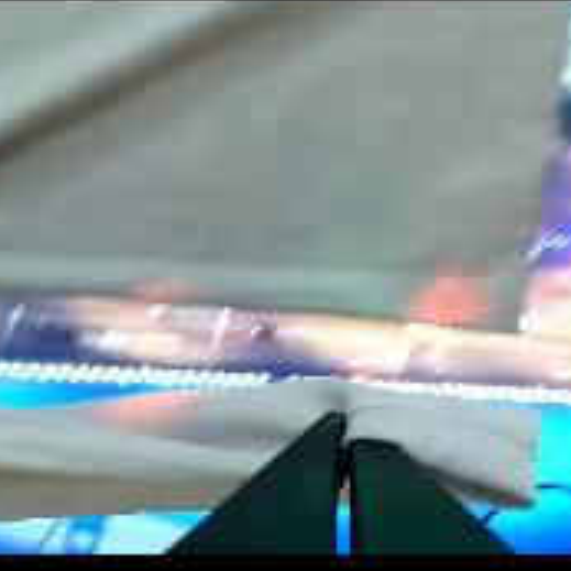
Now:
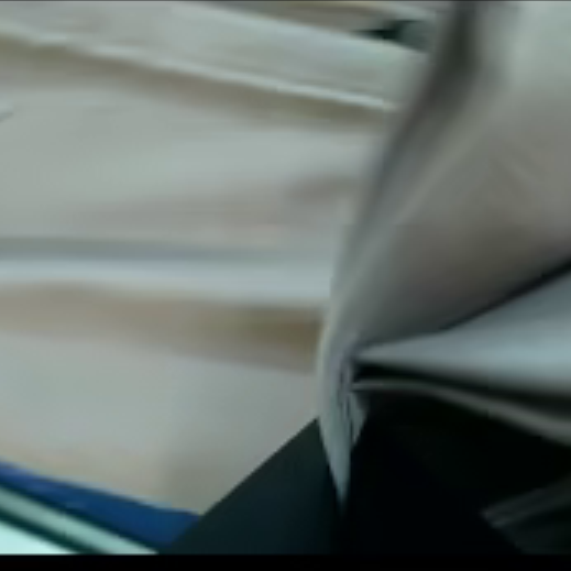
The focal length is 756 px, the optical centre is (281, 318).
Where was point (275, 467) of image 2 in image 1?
on the gripper
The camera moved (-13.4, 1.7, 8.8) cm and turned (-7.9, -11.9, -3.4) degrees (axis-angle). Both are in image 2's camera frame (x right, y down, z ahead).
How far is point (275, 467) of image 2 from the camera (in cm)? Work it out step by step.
Match in image 1: it moves with the camera, so can't triangulate
Depth by eye ≈ 13.3 cm
